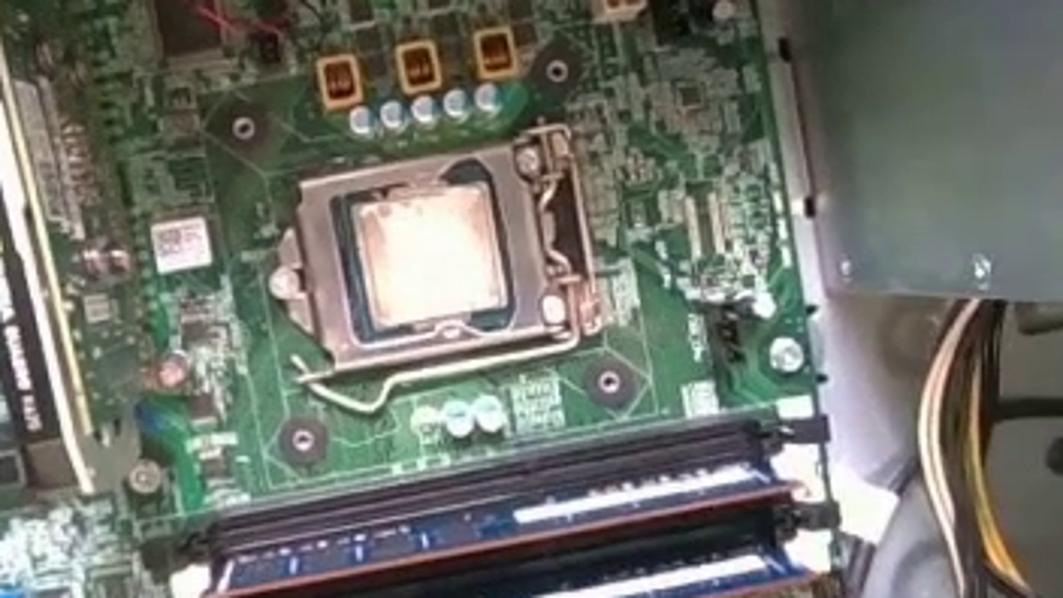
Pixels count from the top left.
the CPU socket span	7.4 centimetres
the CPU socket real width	5.1 centimetres
